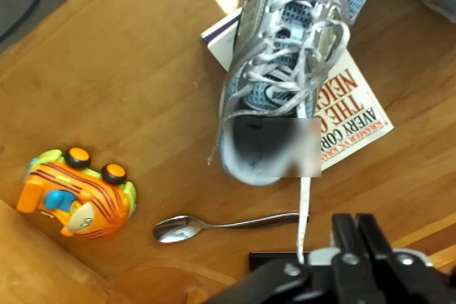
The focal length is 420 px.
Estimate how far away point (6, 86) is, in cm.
45.3
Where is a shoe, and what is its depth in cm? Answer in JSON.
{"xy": [292, 34], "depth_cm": 30.4}
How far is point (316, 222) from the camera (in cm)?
57.4
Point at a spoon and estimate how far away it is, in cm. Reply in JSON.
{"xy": [175, 230], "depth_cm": 55.4}
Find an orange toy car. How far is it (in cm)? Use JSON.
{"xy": [85, 197], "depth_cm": 47.1}
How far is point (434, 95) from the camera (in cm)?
47.5
